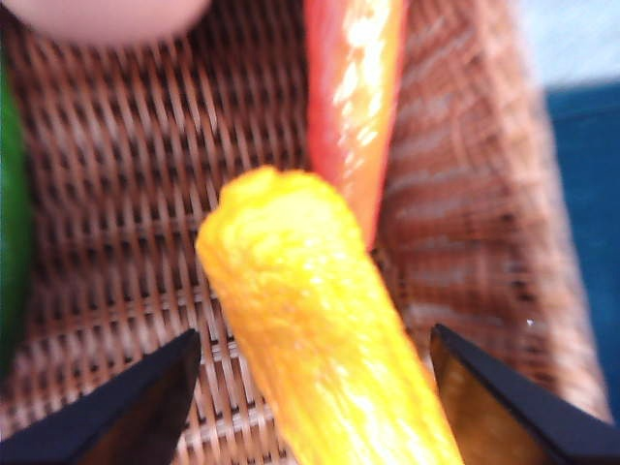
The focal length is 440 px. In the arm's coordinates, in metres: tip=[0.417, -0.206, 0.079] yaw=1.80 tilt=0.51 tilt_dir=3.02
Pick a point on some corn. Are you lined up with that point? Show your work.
Corn: pixel (319, 339)
Spot straight below the gripper: (320, 338)
Offset right in the picture ≈ -0.003 m
Offset up in the picture ≈ 0.002 m
Picture right, in the arm's axes = (cos(yaw), sin(yaw)) = (cos(1.80), sin(1.80)) = (-0.227, 0.974)
Picture up, in the arm's axes = (-sin(yaw), cos(yaw)) = (-0.974, -0.227)
Move = offset right × picture right + offset up × picture up = -0.003 × (-0.227, 0.974) + 0.002 × (-0.974, -0.227) = (-0.001, -0.003) m
Goal = tip + move = (0.417, -0.206) + (-0.001, -0.003) = (0.416, -0.209) m
Distance to move = √((-0.001)² + (-0.003)²) = 0.003 m
Lined up (within 0.02 m)? 0.003 < 0.02, so yes
